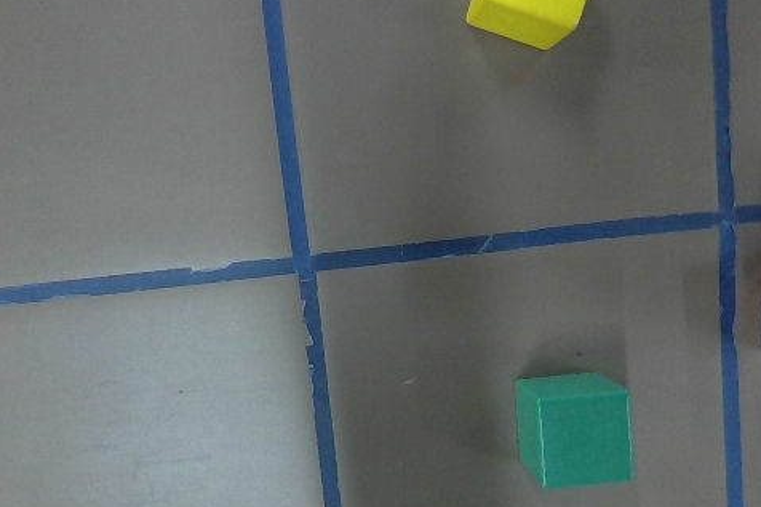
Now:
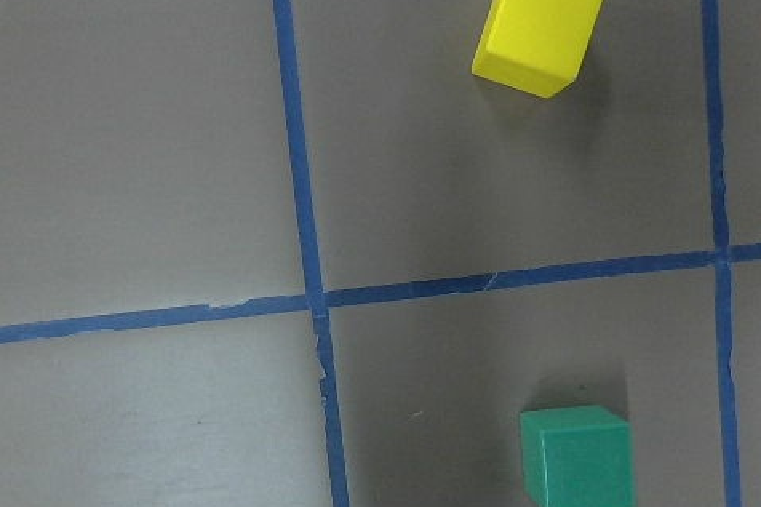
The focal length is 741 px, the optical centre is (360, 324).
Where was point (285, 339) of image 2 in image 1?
[271, 305]
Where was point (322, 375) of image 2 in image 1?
[309, 341]
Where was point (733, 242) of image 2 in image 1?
[738, 203]
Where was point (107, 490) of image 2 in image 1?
[86, 461]
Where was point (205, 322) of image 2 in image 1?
[186, 286]
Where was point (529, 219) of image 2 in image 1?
[526, 178]
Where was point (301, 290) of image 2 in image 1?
[287, 253]
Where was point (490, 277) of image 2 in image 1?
[484, 239]
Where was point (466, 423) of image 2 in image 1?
[459, 391]
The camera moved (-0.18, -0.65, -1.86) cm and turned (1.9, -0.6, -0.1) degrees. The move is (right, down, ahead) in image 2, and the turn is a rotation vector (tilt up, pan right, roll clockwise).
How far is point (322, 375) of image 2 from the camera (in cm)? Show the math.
Match in image 1: (309, 341)
Lens distortion: small
Corrected for the turn = (309, 341) rotated by (-1.9, 0.6, 0.1) degrees = (317, 366)
Shift in y = 366 − 375 = -9 px, too small to triangulate
Depth ≈ 43.9 cm
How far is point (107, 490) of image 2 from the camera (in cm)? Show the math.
Match in image 1: (86, 461)
Lens distortion: small
Corrected for the turn = (86, 461) rotated by (-1.9, 0.6, 0.1) degrees = (93, 486)
Shift in x = 93 − 107 = -14 px
Pixels from centre = 93 − 360 = -267 px
Depth = (focal length × move right − pixels from centre × move ahead) ÷ shift = (741 × (-0.18) − (-267) × (-1.86)) ÷ (-14) = (-133.38 − 496.62) ÷ (-14) = -630 ÷ (-14) = 45.0 cm
